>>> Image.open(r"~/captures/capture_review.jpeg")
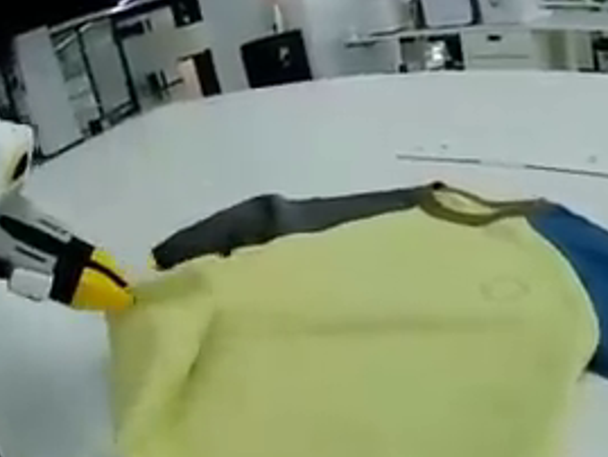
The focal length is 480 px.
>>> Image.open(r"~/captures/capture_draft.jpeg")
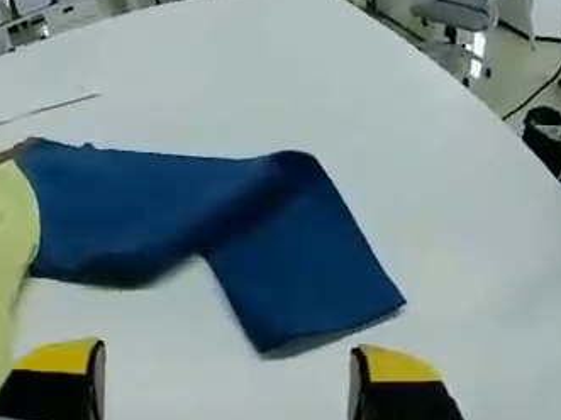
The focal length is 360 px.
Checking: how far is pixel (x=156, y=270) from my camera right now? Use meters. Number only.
0.21
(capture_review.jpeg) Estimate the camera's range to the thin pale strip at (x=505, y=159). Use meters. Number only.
0.54
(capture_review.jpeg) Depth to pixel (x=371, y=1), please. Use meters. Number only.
2.55
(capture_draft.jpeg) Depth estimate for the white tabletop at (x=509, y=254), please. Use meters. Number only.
0.20
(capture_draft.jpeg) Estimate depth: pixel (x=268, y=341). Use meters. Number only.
0.17
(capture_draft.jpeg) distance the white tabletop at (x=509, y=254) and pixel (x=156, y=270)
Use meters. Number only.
0.23
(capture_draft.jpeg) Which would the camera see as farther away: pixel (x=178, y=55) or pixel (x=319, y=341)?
pixel (x=178, y=55)
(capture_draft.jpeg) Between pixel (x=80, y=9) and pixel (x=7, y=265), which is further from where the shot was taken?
pixel (x=80, y=9)
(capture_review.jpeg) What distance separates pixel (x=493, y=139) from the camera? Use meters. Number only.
0.62
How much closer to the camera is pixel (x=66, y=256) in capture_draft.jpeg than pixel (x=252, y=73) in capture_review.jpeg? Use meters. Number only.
2.71
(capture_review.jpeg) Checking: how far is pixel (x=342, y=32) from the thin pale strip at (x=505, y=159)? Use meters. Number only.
2.67
